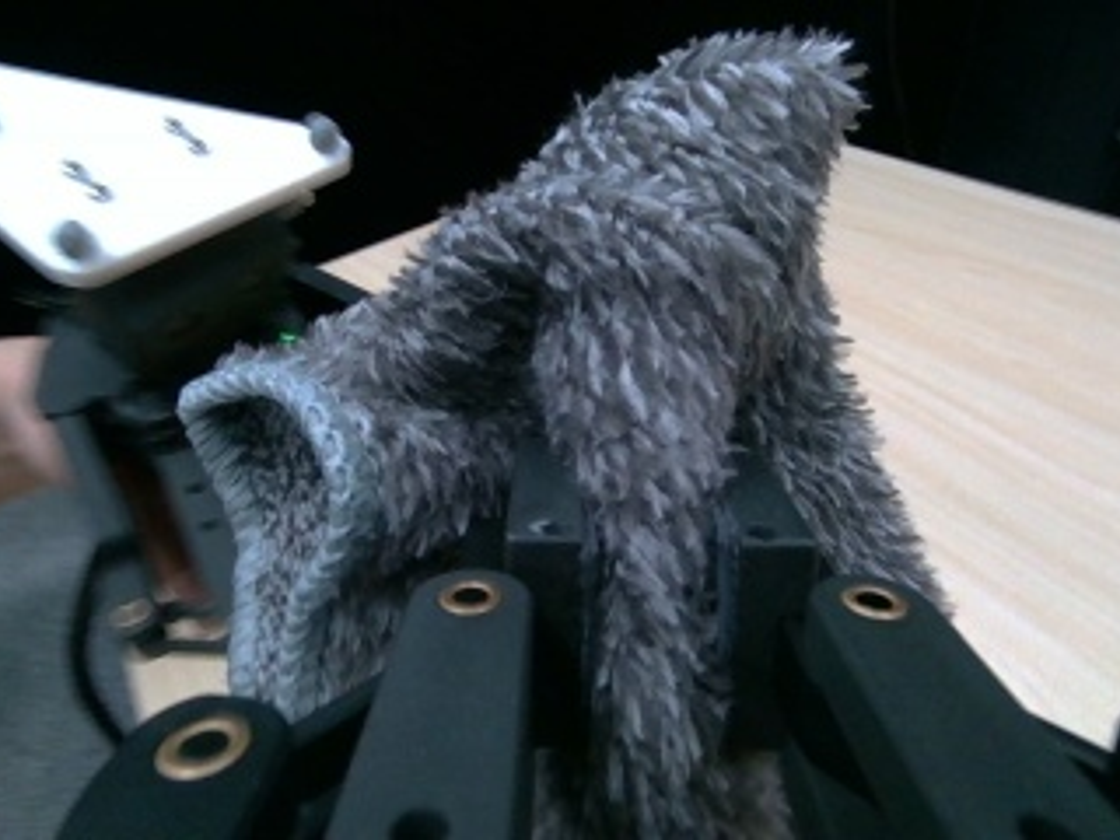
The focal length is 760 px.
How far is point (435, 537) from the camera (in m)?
0.09
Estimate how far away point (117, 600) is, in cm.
15.7
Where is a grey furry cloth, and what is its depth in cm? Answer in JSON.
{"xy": [607, 316], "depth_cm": 8.3}
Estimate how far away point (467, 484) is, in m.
0.09
